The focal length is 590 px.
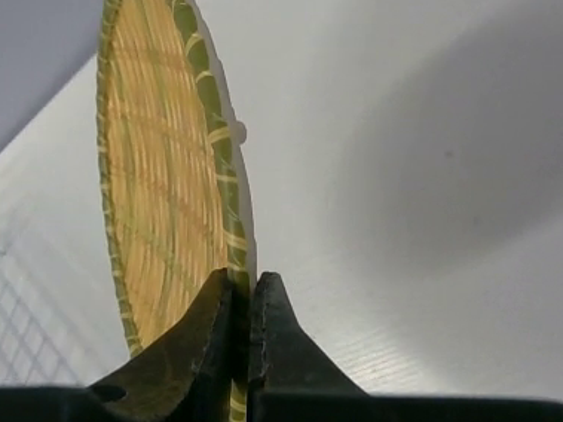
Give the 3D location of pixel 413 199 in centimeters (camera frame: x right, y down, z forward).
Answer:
(7.2, -0.6, 32.0)

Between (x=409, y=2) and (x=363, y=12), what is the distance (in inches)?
1.19

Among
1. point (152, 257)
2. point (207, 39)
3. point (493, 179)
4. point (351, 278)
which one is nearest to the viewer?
point (207, 39)

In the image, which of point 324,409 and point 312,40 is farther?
point 312,40

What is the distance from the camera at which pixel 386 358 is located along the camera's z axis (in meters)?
0.320

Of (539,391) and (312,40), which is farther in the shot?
(312,40)

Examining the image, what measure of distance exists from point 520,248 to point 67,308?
1.260ft

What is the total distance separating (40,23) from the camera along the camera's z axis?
1.585 feet

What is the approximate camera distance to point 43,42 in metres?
0.503

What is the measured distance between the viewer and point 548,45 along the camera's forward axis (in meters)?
0.285

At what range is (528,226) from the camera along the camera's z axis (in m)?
0.282

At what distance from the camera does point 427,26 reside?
0.326 meters

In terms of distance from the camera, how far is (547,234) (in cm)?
27.6

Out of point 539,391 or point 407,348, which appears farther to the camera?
point 407,348

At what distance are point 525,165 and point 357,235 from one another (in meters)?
0.099

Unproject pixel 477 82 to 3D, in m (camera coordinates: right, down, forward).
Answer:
(0.102, -0.067, 0.305)

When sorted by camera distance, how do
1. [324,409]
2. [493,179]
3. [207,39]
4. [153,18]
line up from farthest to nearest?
[493,179], [153,18], [207,39], [324,409]

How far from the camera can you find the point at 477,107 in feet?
0.995

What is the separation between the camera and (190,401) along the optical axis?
6.9 cm

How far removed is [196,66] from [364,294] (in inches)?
8.82

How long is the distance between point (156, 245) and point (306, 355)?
0.141 m

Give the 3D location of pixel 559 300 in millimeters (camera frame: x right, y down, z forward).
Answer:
(128, 41, 270)

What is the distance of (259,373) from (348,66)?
0.298m
